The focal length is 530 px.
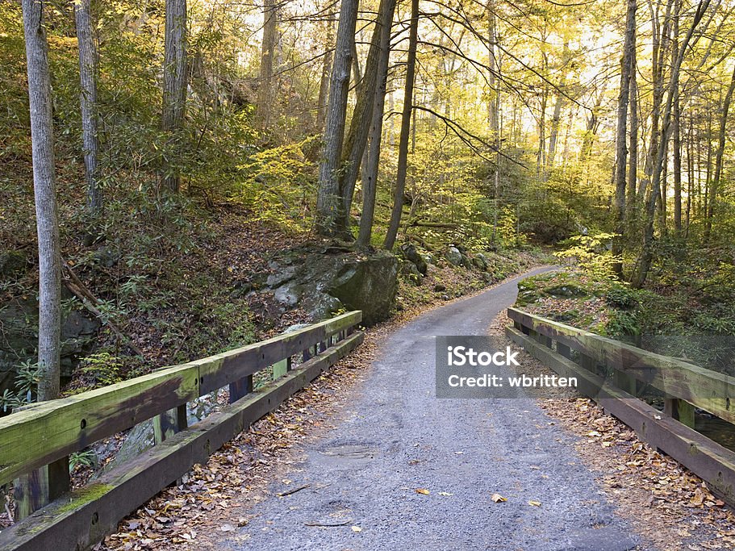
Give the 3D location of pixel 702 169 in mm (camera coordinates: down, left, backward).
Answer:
(-5409, -17122, -27374)

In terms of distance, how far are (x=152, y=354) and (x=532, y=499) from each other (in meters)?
7.59

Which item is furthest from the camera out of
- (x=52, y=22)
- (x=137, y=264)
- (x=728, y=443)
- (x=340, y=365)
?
(x=52, y=22)

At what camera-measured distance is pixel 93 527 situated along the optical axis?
270 centimetres

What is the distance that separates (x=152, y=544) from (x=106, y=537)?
0.25 m

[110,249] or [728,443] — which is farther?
[110,249]

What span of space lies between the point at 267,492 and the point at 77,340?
6.99 m

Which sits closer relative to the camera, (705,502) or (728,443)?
(705,502)

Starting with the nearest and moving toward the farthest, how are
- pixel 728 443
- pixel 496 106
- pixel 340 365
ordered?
1. pixel 728 443
2. pixel 340 365
3. pixel 496 106

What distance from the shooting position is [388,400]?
6.67m

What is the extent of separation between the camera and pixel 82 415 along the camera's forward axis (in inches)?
110

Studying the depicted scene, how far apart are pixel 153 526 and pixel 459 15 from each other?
554 inches

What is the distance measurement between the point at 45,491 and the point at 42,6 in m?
6.48

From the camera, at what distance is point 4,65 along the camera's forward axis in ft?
34.3

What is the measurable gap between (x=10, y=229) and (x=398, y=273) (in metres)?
10.8

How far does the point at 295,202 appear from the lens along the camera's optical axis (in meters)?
13.9

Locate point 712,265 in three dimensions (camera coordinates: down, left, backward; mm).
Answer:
(-255, -9059, -14082)

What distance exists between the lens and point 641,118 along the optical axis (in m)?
25.2

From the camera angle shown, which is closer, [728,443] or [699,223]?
[728,443]

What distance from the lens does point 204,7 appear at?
58.8ft

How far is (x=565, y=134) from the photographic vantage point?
42.9 m

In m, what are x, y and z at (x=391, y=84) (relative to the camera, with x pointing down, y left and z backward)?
(-10.17, -1.28, -28.05)

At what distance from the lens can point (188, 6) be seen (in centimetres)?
1673
